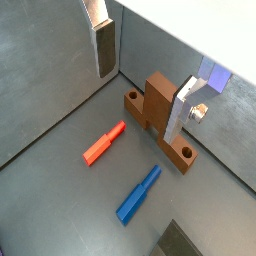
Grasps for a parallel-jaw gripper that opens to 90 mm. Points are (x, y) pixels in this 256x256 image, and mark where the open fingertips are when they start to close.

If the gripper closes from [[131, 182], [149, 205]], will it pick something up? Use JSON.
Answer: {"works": true}

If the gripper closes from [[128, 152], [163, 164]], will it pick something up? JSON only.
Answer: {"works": false, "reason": "misses"}

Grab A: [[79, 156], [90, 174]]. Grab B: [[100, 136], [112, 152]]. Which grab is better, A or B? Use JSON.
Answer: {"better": "B", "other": "off_balance"}

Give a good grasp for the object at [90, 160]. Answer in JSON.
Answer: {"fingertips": [[96, 135], [116, 154]]}

